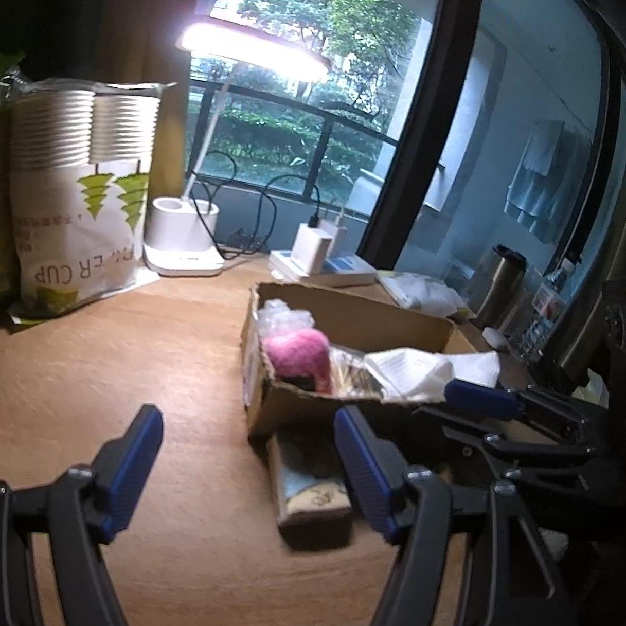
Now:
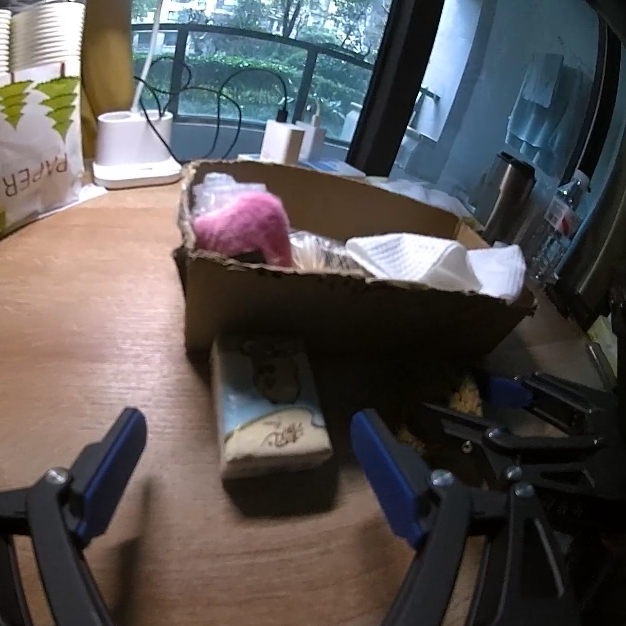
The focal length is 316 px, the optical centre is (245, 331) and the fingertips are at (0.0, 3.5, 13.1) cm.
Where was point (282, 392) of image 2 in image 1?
[321, 471]
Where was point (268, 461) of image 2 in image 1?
[312, 514]
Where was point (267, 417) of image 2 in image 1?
[312, 487]
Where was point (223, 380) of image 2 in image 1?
[282, 462]
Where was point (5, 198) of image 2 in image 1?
[79, 279]
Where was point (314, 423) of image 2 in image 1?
[340, 490]
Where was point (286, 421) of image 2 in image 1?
[323, 489]
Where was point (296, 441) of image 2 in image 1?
[330, 502]
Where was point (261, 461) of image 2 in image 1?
[308, 514]
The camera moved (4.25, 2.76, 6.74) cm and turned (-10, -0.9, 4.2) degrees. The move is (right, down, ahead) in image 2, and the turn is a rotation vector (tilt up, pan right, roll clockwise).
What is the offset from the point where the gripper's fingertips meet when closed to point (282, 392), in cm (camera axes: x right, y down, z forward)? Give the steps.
Match in image 1: (321, 471)
Lens distortion: too large to triangulate
Depth: about 13.6 cm
Right of the camera = (x - centre x) * depth / focal length = (282 - 245) * 13.6 / 316 = 1.6 cm
Down from the camera = (y - centre y) * depth / focal length = (392 - 331) * 13.6 / 316 = 2.6 cm
Offset = (right, down, depth) - fingertips = (1.6, 2.6, 13.6) - (0.0, 3.5, 13.1) = (1.6, -0.9, 0.5) cm
Between the fingers? maybe
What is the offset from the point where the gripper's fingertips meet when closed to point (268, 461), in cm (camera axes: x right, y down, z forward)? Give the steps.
Match in image 1: (312, 514)
Lens distortion: too large to triangulate
Depth: about 11.8 cm
Right of the camera: about 0.9 cm
Down from the camera: about 5.2 cm
Offset = (right, down, depth) - fingertips = (0.9, 5.2, 11.8) - (0.0, 3.5, 13.1) = (0.9, 1.7, -1.3) cm
Between the fingers? maybe
